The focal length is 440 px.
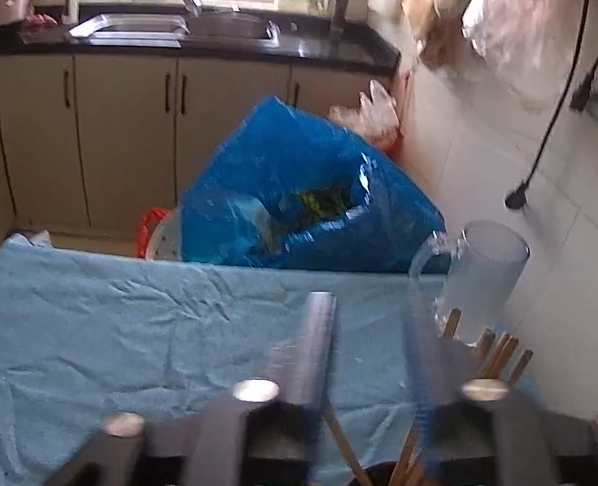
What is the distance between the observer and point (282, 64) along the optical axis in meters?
1.312

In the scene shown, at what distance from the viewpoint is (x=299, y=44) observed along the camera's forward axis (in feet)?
4.616

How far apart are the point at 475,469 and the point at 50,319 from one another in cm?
51.8

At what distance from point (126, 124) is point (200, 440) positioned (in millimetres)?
1496

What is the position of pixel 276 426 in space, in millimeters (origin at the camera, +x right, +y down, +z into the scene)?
(-5, 35, 80)

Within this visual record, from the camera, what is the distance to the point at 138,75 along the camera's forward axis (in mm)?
1286

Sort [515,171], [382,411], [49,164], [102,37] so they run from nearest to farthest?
1. [382,411]
2. [515,171]
3. [102,37]
4. [49,164]

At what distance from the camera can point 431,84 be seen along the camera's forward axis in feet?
3.450

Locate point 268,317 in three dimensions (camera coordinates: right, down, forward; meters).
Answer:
(-0.037, 0.090, 0.525)

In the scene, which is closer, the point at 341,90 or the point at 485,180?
the point at 485,180

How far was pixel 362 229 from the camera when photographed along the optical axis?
2.134ft

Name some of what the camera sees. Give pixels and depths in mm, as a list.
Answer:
- blue cloth (89, 358): 434 mm
- dangling plug (519, 200): 651 mm
- blue plastic bag (297, 193): 849 mm

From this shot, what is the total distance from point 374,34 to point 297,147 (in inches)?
41.75

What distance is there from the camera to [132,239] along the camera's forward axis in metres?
1.657

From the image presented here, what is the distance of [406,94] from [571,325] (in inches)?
35.37

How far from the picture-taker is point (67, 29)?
52.18 inches

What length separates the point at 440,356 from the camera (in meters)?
0.088

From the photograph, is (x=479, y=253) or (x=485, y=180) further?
(x=485, y=180)
